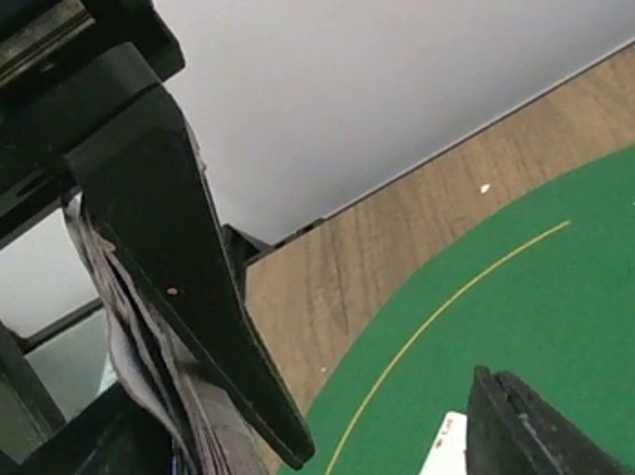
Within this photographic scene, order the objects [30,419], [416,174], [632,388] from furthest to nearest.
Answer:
[416,174] → [632,388] → [30,419]

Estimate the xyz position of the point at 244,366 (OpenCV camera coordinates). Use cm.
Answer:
(-1.3, 2.3, 13.4)

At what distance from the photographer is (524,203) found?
0.431 meters

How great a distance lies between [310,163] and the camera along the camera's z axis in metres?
0.608

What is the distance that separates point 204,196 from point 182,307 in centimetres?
1.9

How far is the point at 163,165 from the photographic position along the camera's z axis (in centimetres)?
11.9

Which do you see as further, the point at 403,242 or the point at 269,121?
the point at 269,121

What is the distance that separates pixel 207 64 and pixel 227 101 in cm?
3.6

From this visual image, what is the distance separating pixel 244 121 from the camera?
22.70 inches

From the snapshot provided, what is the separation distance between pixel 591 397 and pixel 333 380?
16.0 centimetres

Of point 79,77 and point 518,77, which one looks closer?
point 79,77

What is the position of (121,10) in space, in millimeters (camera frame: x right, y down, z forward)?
(-33, -38, 117)

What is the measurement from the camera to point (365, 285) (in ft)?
1.583

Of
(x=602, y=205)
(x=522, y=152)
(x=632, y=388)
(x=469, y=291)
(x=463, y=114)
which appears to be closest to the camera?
(x=632, y=388)

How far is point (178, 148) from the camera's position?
4.69 inches

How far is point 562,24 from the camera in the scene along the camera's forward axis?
51.6 centimetres

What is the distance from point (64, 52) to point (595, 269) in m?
0.321

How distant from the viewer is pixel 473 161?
486mm

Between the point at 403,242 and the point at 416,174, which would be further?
the point at 416,174

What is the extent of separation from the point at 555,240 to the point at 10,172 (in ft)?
1.125

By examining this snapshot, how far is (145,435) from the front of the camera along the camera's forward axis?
0.091 m

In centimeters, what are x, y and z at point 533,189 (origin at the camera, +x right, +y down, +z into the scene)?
(13.1, -3.0, 43.3)

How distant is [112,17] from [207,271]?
47 millimetres
